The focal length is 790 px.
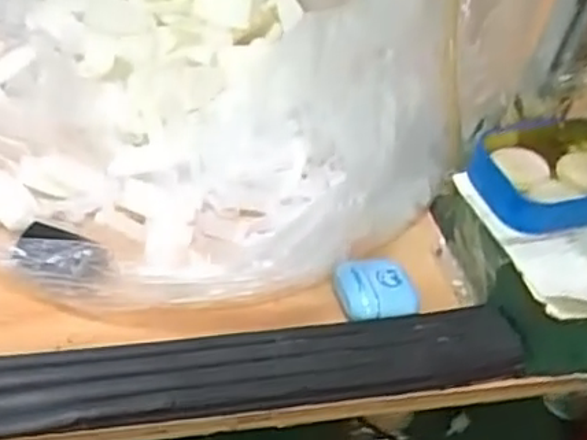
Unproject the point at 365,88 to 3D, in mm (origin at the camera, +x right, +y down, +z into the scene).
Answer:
(45, -84, 520)

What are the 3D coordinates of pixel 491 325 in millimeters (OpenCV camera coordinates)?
(111, 60, 454)

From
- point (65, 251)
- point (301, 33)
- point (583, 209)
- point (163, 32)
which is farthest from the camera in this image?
point (163, 32)

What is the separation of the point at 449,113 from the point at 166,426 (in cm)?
32.0

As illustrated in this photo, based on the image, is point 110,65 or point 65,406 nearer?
point 65,406

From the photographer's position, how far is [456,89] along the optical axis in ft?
1.860

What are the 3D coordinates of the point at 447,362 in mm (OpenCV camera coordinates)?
(84, 78, 437)

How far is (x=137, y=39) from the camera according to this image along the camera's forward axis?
0.605m

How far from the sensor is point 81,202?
48.6cm

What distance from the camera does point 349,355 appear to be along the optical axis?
1.387 ft

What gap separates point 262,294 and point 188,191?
0.099 metres

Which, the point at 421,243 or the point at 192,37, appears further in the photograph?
the point at 192,37

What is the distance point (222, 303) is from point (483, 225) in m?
0.166

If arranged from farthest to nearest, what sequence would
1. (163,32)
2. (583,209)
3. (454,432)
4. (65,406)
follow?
(454,432) → (163,32) → (583,209) → (65,406)

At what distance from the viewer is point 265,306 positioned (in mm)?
462

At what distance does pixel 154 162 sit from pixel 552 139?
0.264 meters

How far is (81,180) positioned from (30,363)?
150 millimetres

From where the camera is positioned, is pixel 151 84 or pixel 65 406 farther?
pixel 151 84

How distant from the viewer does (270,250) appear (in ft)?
1.359

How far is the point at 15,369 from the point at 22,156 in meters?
0.176

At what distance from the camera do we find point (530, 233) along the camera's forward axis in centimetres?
48.9

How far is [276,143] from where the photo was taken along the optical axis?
573mm

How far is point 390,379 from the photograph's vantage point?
1.386 feet
